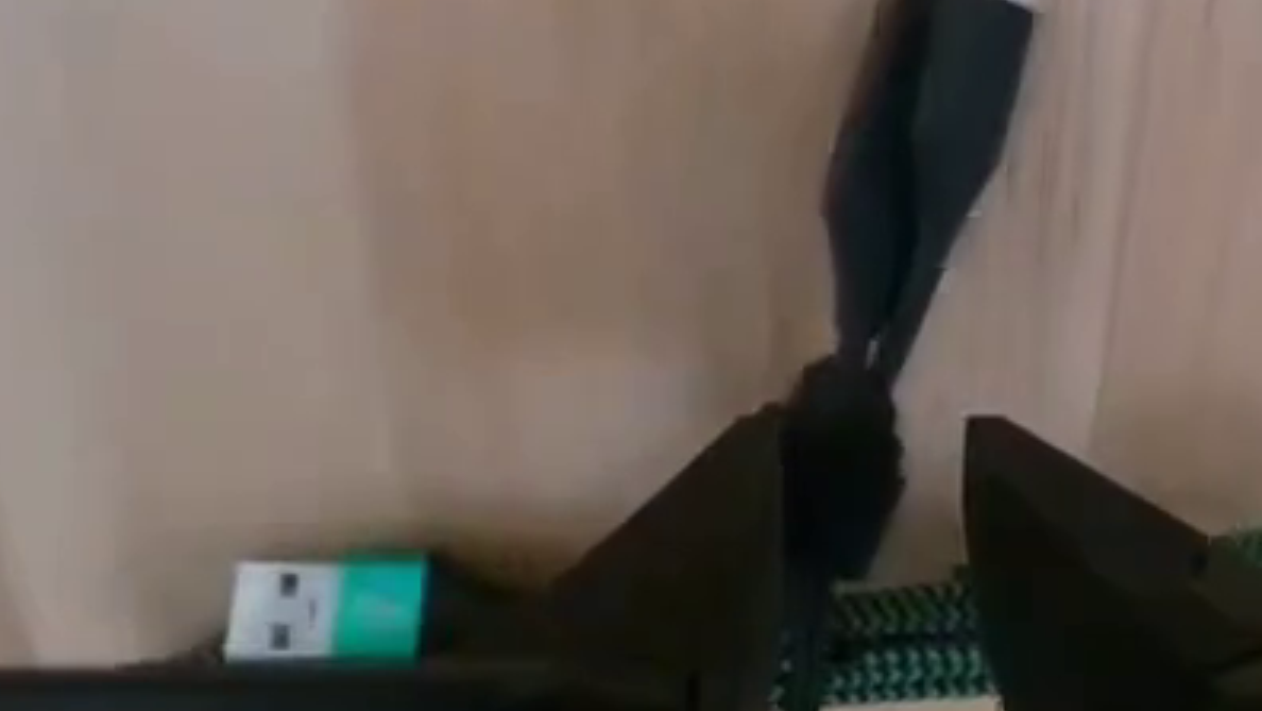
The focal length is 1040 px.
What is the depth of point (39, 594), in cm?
12.9
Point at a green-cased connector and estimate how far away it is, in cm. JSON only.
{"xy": [333, 607], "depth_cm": 13.0}
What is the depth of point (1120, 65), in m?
0.139
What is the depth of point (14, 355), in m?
0.119
